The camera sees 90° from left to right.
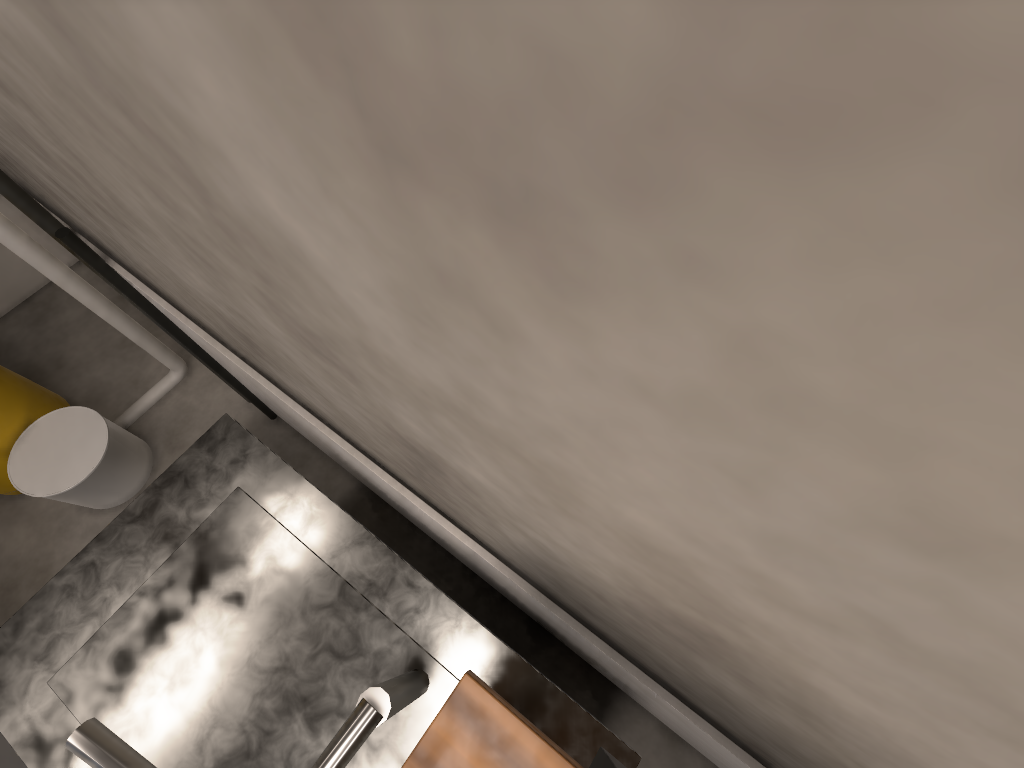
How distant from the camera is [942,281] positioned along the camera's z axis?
0.09m

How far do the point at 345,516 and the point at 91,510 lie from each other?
62.78 inches

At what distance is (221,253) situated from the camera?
1.479 ft

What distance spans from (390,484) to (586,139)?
1.05m

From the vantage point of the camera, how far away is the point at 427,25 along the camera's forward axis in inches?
4.51

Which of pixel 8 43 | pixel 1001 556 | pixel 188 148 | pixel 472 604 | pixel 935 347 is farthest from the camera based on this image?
pixel 472 604

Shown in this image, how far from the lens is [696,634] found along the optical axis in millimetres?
435

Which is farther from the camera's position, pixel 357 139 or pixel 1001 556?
pixel 357 139

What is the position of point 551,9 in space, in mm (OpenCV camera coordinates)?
(7, -69, 94)

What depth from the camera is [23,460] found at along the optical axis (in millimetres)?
1935

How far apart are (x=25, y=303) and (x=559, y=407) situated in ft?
11.46

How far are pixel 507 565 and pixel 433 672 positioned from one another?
31.5 cm

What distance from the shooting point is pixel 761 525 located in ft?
0.66

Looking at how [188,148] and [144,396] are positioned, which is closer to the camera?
[188,148]

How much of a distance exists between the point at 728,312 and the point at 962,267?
46 mm

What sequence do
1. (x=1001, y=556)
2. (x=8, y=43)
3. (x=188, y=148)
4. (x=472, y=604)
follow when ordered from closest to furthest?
1. (x=1001, y=556)
2. (x=188, y=148)
3. (x=8, y=43)
4. (x=472, y=604)

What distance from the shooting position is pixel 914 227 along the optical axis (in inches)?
3.31

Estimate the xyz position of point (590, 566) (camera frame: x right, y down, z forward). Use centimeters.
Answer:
(7.7, 18.0, 50.0)

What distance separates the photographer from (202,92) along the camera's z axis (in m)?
0.22

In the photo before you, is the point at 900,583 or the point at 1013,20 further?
the point at 900,583

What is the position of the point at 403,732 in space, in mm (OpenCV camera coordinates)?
(-236, 759, 1105)

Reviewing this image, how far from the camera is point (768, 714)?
0.52 m

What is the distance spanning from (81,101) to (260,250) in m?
0.16
